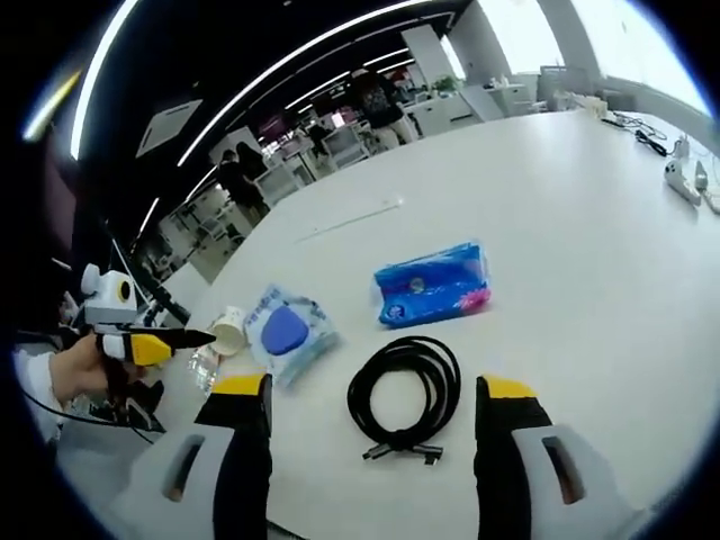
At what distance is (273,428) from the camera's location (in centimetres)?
22.9

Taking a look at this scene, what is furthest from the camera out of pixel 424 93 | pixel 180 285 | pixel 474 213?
pixel 424 93

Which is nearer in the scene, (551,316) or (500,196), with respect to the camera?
(551,316)

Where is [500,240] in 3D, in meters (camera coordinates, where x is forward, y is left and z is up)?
(0.294, -0.180, 0.048)

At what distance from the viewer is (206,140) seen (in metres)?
3.95

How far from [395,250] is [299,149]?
11.629 ft

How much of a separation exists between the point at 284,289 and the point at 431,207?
0.32 meters

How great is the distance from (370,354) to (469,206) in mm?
300

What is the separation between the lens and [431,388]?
0.20 m

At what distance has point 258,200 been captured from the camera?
311.9cm

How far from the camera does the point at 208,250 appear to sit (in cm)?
448.1

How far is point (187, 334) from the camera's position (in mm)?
235

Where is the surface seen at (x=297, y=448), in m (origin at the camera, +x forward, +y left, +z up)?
(0.200, 0.080, -0.190)

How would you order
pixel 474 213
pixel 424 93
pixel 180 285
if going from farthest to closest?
pixel 424 93
pixel 180 285
pixel 474 213

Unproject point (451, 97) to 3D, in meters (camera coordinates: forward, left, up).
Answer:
(2.286, -1.033, 2.263)

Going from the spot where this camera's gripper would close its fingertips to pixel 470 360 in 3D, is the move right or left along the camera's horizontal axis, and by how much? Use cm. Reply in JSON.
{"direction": "right", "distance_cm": 8.4}

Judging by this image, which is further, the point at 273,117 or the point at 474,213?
the point at 273,117

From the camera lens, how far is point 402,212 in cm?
47.1

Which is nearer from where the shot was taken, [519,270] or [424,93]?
[519,270]

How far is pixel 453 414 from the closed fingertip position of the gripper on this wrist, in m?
0.10

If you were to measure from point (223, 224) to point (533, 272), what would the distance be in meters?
5.05

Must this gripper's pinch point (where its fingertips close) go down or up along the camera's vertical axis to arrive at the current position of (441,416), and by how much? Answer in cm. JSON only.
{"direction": "down", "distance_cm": 6.3}

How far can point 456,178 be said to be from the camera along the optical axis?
19.03 inches

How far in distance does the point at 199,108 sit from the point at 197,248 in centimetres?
329.3

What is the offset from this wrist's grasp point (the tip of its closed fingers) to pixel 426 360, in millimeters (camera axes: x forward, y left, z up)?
(90, -44, -29)

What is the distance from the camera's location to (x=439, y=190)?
1.560 ft

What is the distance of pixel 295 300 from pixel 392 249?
186 millimetres
